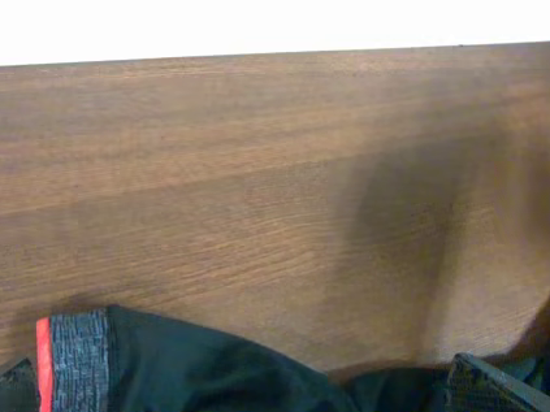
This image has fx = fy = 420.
The gripper, to aim squarely at the waistband at pixel (74, 398), must move in the image down.
The side of the gripper that the waistband at pixel (74, 398) is on is the left.
Only counting the approach direction, the waistband at pixel (74, 398) is forward of the fingertip plane by 11.1 cm.
